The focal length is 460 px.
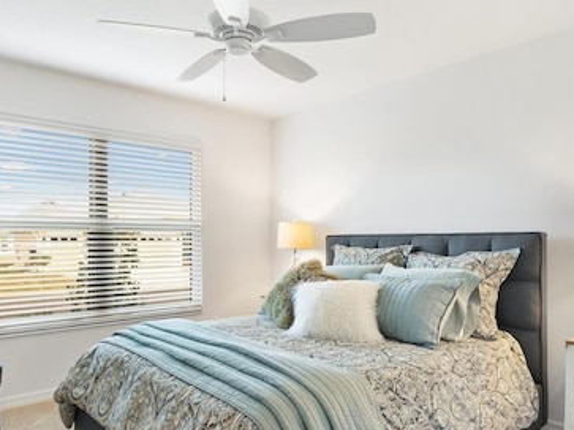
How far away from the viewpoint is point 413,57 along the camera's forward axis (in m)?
3.47

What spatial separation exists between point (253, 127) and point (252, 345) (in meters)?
3.12

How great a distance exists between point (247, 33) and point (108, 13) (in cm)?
97

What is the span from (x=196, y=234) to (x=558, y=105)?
3.03 metres

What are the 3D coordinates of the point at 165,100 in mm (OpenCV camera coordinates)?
(-1119, -1032, 4219)

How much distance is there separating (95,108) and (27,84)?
525 millimetres

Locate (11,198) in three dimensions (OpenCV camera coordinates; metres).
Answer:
(-2.08, -0.12, 3.35)

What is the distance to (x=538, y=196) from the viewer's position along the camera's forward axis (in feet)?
10.4

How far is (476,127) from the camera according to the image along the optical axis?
348 centimetres

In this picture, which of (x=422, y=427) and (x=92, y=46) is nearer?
(x=422, y=427)

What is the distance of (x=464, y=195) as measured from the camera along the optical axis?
138 inches

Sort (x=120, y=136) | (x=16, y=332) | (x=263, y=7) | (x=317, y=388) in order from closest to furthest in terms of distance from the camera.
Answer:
(x=317, y=388)
(x=263, y=7)
(x=16, y=332)
(x=120, y=136)

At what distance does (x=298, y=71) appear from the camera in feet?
8.63

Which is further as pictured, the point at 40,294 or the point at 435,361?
the point at 40,294

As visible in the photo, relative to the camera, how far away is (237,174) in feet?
15.7

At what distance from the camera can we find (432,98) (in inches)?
147

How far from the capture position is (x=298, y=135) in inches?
190

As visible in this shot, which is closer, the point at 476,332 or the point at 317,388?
the point at 317,388

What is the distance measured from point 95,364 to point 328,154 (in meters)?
2.89

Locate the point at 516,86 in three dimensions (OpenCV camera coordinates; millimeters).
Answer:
(1511, -845, 3290)

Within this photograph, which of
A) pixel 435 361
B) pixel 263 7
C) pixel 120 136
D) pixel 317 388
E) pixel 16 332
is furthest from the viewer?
pixel 120 136

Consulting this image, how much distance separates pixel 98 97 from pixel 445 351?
3.23m

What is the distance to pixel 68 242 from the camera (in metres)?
3.63
